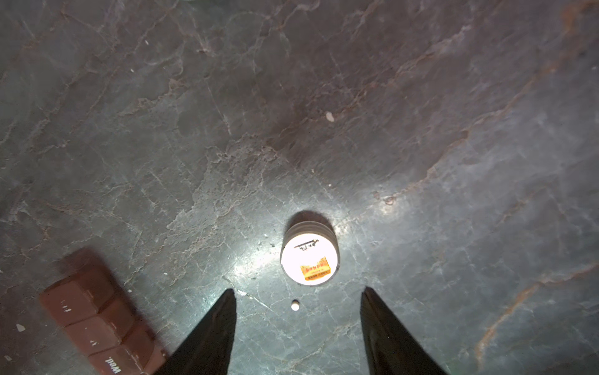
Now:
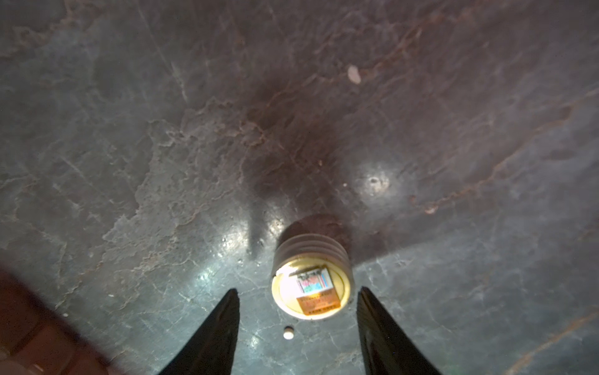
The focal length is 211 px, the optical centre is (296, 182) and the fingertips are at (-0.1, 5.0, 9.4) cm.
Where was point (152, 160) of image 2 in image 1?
[206, 171]
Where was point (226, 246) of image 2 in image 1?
[250, 231]
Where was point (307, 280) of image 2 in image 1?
[306, 250]
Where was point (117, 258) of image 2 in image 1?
[174, 242]
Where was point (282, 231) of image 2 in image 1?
[289, 219]
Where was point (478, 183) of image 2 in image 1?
[419, 181]
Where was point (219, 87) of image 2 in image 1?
[250, 126]
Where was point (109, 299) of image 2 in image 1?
[163, 277]
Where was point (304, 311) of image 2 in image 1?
[305, 276]
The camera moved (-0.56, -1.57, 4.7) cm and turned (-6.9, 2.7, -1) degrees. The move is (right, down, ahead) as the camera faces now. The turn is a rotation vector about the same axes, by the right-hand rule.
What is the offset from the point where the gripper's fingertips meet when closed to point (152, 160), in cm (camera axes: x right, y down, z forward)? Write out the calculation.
Same point in image 1: (206, 171)
Lens distortion: small
With the camera's turn undone = (206, 171) rotated by (6.9, -2.7, 1) degrees = (193, 143)
Parallax in x = 193 - 152 = 41 px
Pixels from centre = 193 - 296 = -103 px
Depth = (focal length * move right - pixels from centre * move ahead) / parallax = (211 * (-0.56) - (-103) * 4.7) / 41 = (-118.16 - (-484.1)) / 41 = 365.94 / 41 = 8.9 cm
Right of the camera = (x - centre x) * depth / focal length = (152 - 296) * 8.9 / 211 = -6.1 cm
Down from the camera = (y - centre y) * depth / focal length = (160 - 182) * 8.9 / 211 = -0.9 cm
Offset = (right, down, depth) - fingertips = (-6.1, -0.9, 8.9) - (-0.1, 5.0, 9.4) = (-6.0, -5.9, -0.5) cm
Between the fingers? no
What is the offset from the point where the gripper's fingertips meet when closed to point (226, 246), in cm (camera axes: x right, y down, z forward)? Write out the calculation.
Same point in image 1: (250, 231)
Lens distortion: small
With the camera's turn undone = (250, 231) rotated by (6.9, -2.7, 1) degrees = (240, 204)
Parallax in y = 204 - 246 = -42 px
Pixels from centre = 204 - 182 = 22 px
Depth = (focal length * move down - pixels from centre * move ahead) / parallax = (211 * (-1.57) - 22 * 4.7) / (-42) = (-331.27 - 103.4) / (-42) = -434.67 / (-42) = 10.3 cm
Right of the camera ≈ -3.4 cm
Down from the camera ≈ 2.9 cm
Offset = (right, down, depth) - fingertips = (-3.4, 2.9, 10.3) - (-0.1, 5.0, 9.4) = (-3.3, -2.1, 0.9) cm
Between the fingers? no
